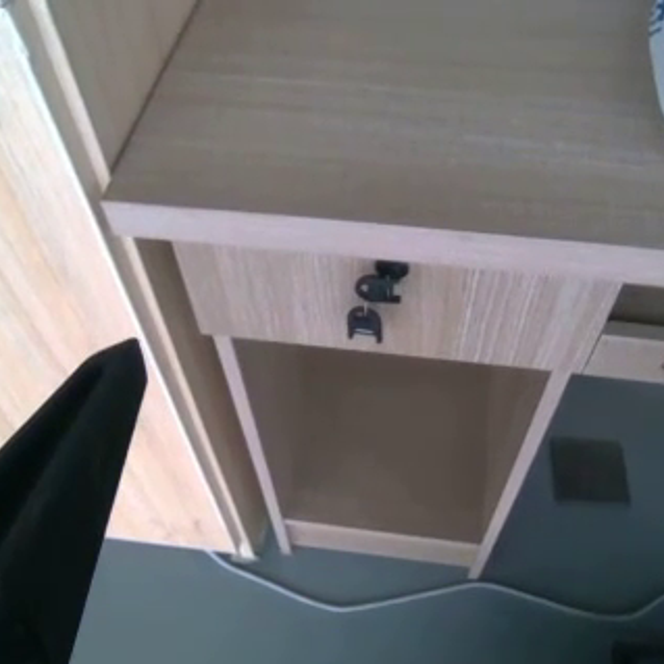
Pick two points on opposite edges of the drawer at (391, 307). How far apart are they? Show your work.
Actual size ≈ 27.5 cm
Edges: (188, 287), (575, 325)
Size in pixels = √((575 − 188)² + (325 − 287)²) = 389 px
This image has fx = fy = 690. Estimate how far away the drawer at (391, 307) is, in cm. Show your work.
Distance from the camera = focal length × actual size / size in pixels = 690 × 27.5 / 389 = 48.8 cm
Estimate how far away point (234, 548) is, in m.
0.937
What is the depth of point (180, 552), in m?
1.025
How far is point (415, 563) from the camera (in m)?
1.003
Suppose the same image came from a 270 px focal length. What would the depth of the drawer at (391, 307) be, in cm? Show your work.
Distance from the camera = focal length × actual size / size in pixels = 270 × 27.5 / 389 = 19.1 cm
